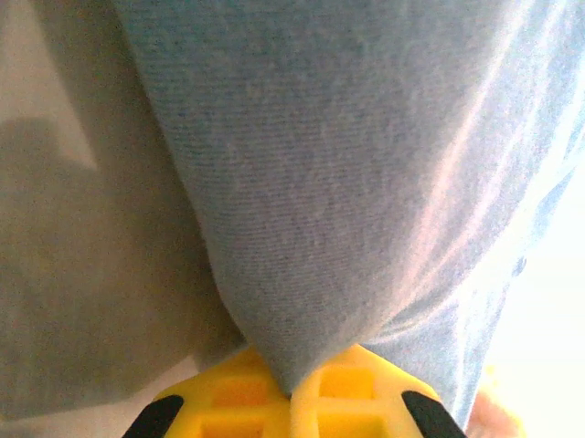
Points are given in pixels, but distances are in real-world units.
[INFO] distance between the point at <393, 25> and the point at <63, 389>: 8.5 cm
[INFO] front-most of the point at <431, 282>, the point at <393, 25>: the point at <393, 25>
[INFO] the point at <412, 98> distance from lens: 6.3 cm
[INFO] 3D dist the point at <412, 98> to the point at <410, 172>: 1.4 cm
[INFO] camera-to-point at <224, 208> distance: 6.0 cm
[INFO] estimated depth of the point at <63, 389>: 6.5 cm
